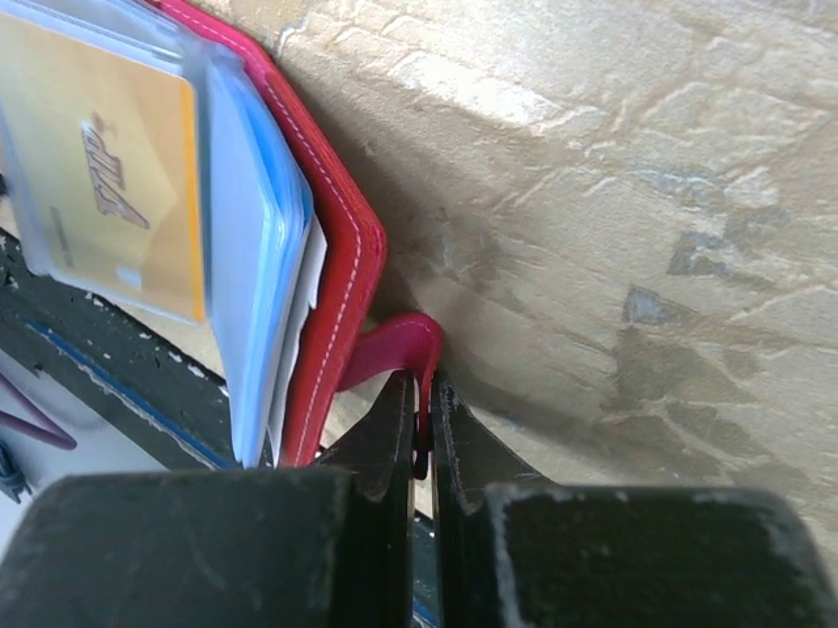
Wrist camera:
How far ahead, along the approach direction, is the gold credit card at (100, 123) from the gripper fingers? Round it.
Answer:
Around 4 cm to go.
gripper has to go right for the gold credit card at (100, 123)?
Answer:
no
